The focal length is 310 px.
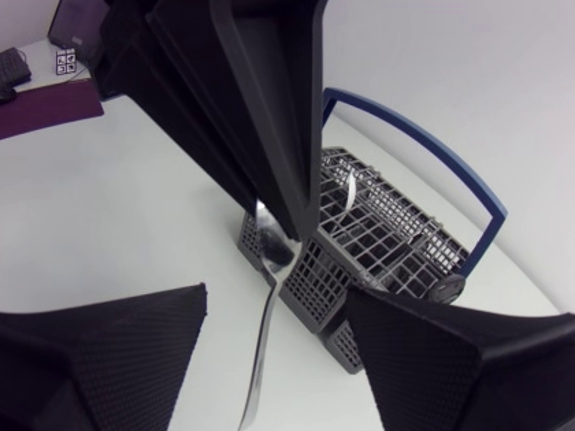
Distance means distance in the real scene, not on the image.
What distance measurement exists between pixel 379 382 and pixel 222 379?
0.710 ft

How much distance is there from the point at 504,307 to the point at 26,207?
765 mm

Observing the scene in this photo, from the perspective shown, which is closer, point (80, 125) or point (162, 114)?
point (162, 114)

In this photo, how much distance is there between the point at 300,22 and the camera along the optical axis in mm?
80

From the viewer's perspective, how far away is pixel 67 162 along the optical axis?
40.2 centimetres

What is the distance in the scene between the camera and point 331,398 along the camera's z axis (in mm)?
268

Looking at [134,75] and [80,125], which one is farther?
[80,125]

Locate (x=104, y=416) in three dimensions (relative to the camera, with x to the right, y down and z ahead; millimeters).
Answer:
(-38, 42, 47)

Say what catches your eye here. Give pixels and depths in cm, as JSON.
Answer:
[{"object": "blue handle", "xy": [467, 174], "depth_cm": 21.6}]

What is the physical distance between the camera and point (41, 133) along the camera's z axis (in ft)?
1.419

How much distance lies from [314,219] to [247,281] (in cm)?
26.7

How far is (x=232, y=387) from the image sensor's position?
253mm

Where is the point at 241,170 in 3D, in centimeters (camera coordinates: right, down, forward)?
(-1.3, -1.3, 8.9)

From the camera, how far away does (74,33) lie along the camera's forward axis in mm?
717

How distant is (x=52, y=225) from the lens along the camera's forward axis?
313 millimetres

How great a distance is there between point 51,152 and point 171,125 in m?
0.490

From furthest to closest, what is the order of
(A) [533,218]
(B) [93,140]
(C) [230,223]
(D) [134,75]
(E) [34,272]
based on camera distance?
(A) [533,218] > (B) [93,140] > (C) [230,223] > (E) [34,272] > (D) [134,75]

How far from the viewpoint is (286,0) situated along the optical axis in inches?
2.91
